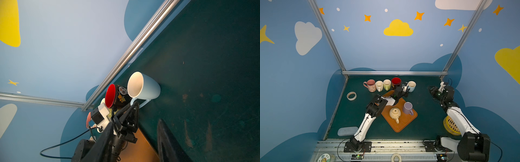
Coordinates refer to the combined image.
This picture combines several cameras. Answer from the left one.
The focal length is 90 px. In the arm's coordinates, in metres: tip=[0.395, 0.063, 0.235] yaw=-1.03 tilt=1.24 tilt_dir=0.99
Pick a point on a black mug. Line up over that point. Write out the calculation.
Black mug: pixel (122, 96)
Where the gripper would land: (205, 129)
Error right in the picture ~ -0.237 m
Error up in the picture ~ 0.122 m
Picture right, in the arm's axes = (cos(yaw), sin(yaw)) = (cos(-1.03), sin(-1.03)) = (0.515, -0.857)
Picture up, in the arm's axes = (-sin(yaw), cos(yaw)) = (0.857, 0.515)
Move = error right * picture right + error up * picture up = -0.237 * (0.515, -0.857) + 0.122 * (0.857, 0.515) = (-0.018, 0.266) m
Goal = tip + move = (0.395, 0.063) + (-0.018, 0.266) = (0.377, 0.329) m
Distance to move = sqrt((-0.018)**2 + 0.266**2) = 0.267 m
Lined up already (within 0.02 m)? 0.267 >= 0.02, so no
